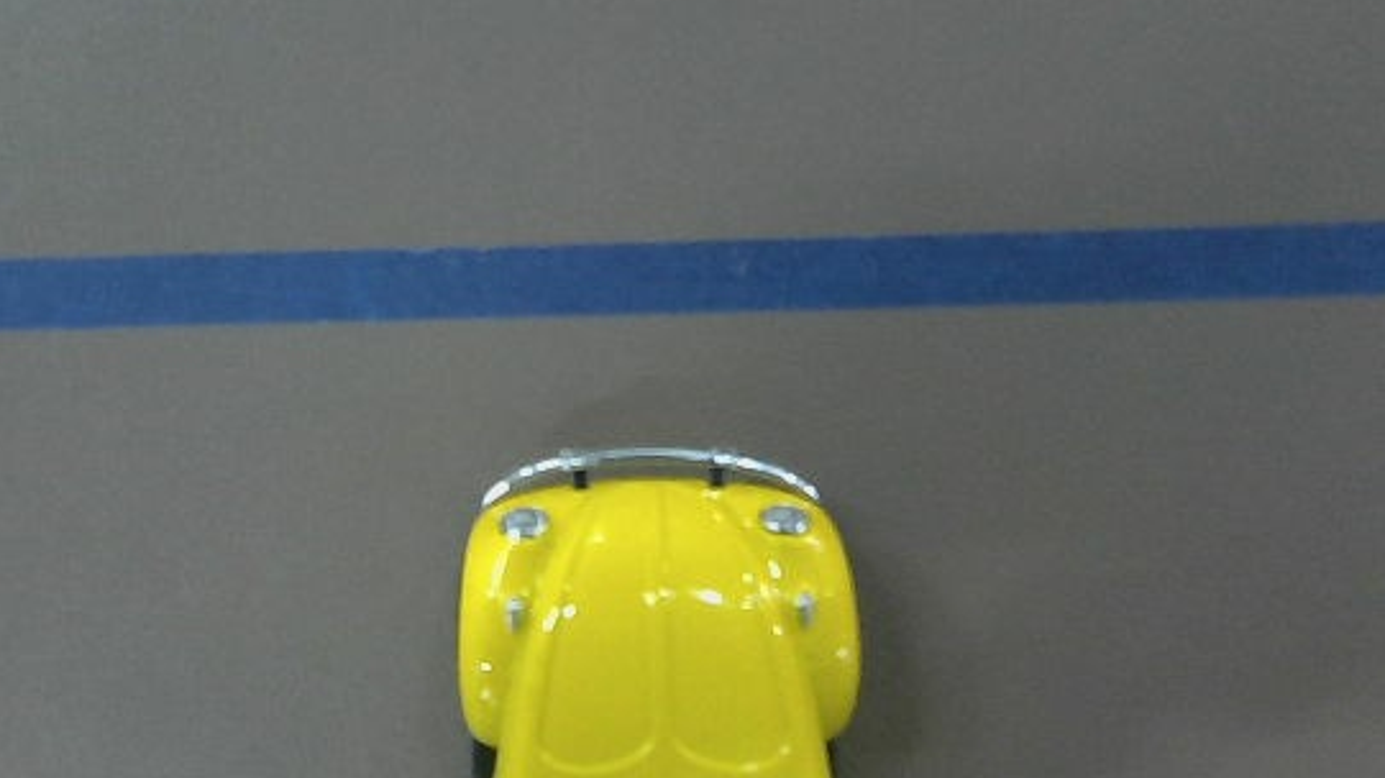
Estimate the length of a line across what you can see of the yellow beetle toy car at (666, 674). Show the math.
True size ≈ 4.5 cm
Endpoints: (459, 674), (858, 674)
Size in pixels = 858 - 459 = 399 px
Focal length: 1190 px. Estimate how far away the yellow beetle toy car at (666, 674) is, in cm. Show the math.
Depth = focal length * true size / size in pixels = 1190 * 4.5 / 399 = 13.4 cm
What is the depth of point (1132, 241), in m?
0.165
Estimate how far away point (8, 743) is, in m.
0.162
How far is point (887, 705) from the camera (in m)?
0.160
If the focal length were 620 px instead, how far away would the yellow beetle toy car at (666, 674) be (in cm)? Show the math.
Depth = focal length * true size / size in pixels = 620 * 4.5 / 399 = 7.0 cm
